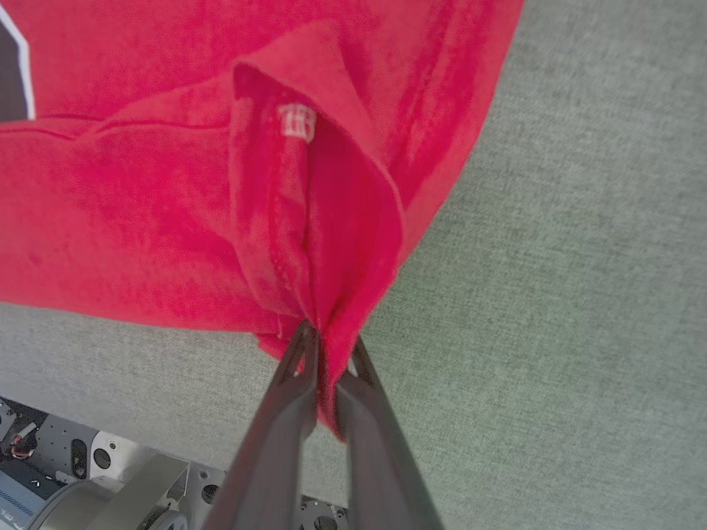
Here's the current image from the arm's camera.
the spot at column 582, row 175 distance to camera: 10.1 centimeters
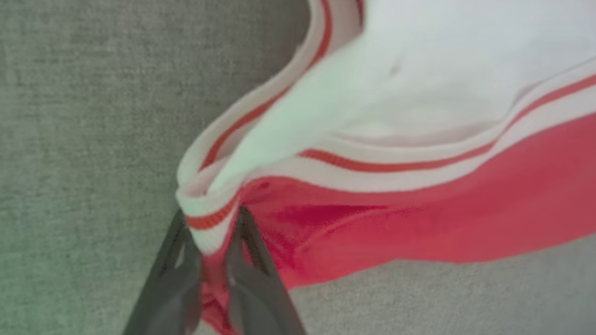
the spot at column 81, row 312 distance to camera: 10.3 centimeters
